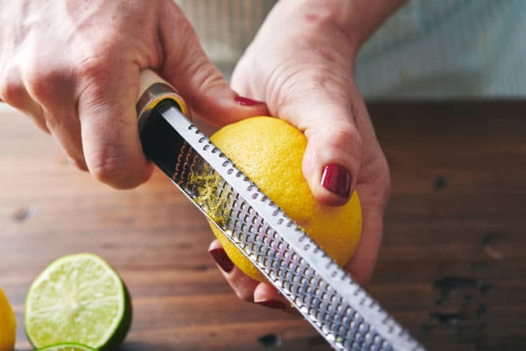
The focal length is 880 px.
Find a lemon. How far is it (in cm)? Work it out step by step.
Pixel: (286, 186)
Edge pixels: (234, 123), (347, 261)
Size in pixels = sqrt((347 - 234)^2 + (261 - 123)^2) = 178 px
True size: about 7.7 cm
Distance from the camera = focal length * true size / size in pixels = 880 * 7.7 / 178 = 38.1 cm
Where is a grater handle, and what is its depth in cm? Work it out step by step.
Pixel: (155, 95)
Edge pixels: (139, 88), (189, 111)
Size in pixels = sqrt((189 - 139)^2 + (111 - 88)^2) = 55 px
True size: about 2.5 cm
Distance from the camera = focal length * true size / size in pixels = 880 * 2.5 / 55 = 40.0 cm
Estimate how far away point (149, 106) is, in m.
0.389
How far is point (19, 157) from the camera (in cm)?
54.8
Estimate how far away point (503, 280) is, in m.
0.469
